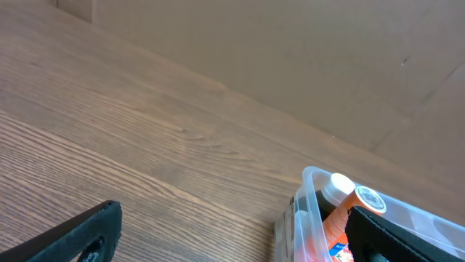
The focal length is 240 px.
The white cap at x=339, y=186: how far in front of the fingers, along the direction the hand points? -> 0.119 m
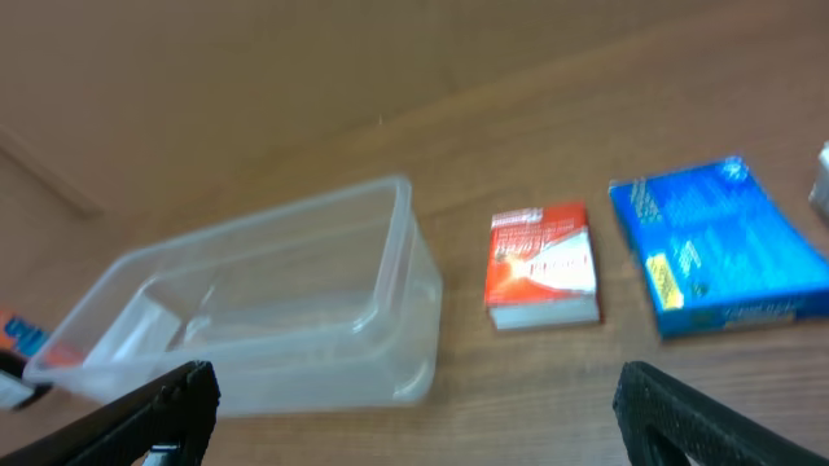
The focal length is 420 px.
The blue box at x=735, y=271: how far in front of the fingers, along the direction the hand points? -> 0.121 m
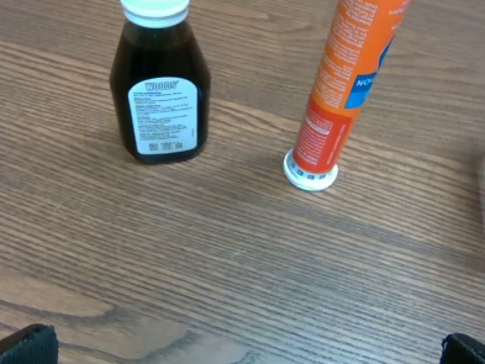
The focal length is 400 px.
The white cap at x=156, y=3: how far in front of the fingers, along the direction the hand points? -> 0.116 m
